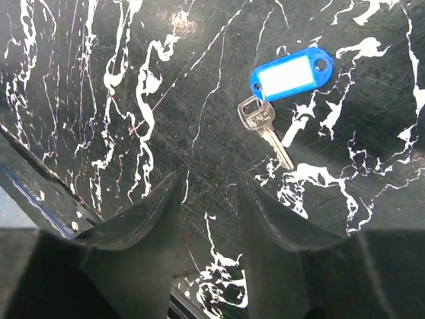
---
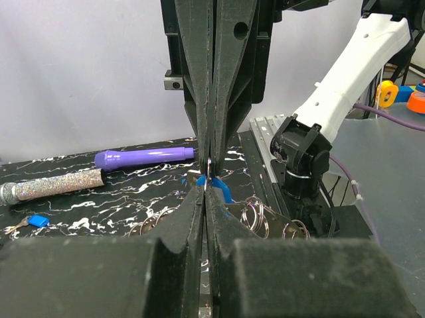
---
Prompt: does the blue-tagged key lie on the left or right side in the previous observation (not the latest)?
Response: right

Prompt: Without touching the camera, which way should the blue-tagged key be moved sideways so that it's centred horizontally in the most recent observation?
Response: right

